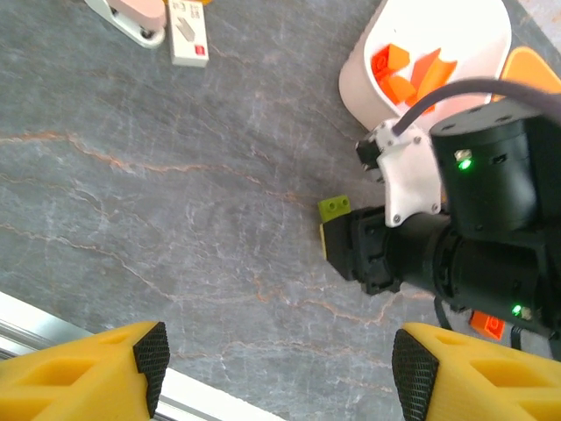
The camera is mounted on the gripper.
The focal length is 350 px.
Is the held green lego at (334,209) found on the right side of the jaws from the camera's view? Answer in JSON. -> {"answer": true}
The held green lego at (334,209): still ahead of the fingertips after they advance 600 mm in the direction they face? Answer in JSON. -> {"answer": false}
